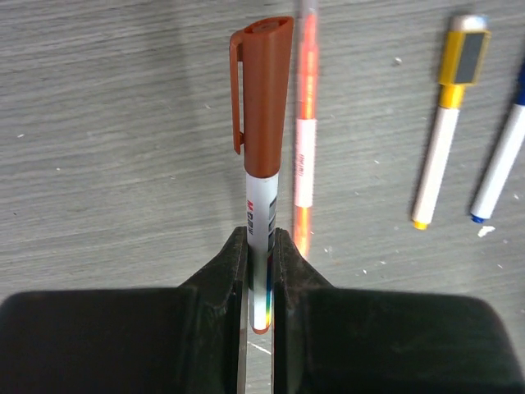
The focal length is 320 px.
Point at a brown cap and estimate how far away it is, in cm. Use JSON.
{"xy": [261, 45], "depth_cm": 6.9}
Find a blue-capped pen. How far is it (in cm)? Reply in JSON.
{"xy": [507, 149], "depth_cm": 17.5}
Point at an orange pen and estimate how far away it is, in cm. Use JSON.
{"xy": [308, 49], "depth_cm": 14.5}
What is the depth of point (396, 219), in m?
0.20
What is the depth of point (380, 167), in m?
0.18
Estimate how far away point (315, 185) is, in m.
0.18
